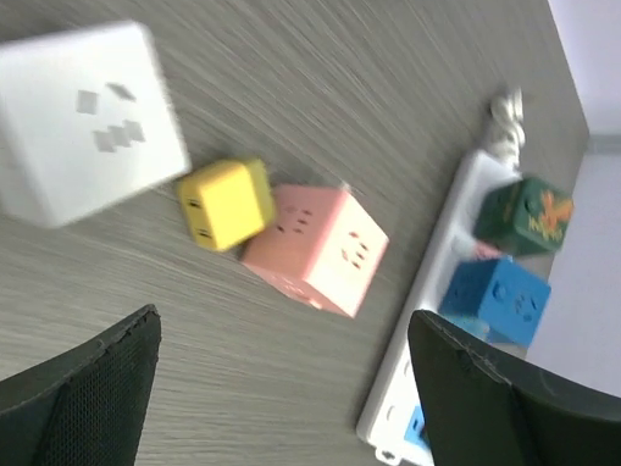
Question: In this image, which is closer: the spot at (303,450) or the white cube adapter at (61,122)?
Answer: white cube adapter at (61,122)

Question: the spot at (105,420) further than 200 millimetres from cam
Answer: no

Question: Give me the depth of the strip at (423,287). Give it in mm. Leave out the unit.
Answer: 440

Question: what is distance of the spot at (410,170) to the camera
Give it in mm. Leave out the unit.
Answer: 433

Question: Compute the depth of the spot at (251,100) in camera coordinates. Give it in mm. Leave out the unit.
Answer: 290

